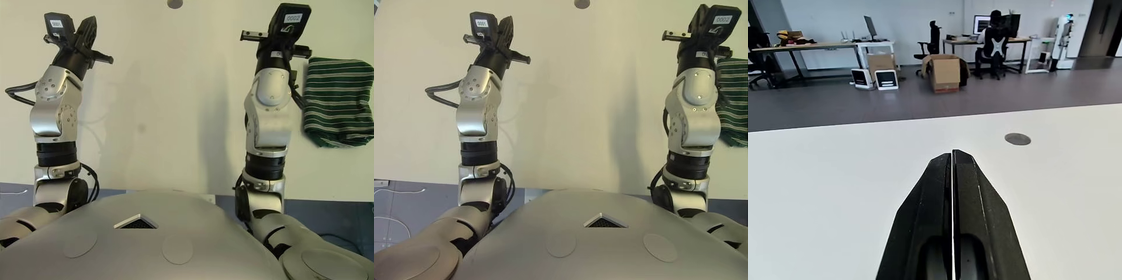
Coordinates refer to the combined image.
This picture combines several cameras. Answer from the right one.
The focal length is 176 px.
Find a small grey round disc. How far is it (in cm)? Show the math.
Position in the image: (1017, 139)
Endpoints: (1004, 139), (1030, 139)
Size in the image = 1030 - 1004 = 26 px
Real size ≈ 5.5 cm
Depth = focal length × real size / size in the image = 176 × 5.5 / 26 = 37.2 cm
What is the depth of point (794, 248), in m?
0.209
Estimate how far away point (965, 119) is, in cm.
47.7
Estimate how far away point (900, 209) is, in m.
0.064
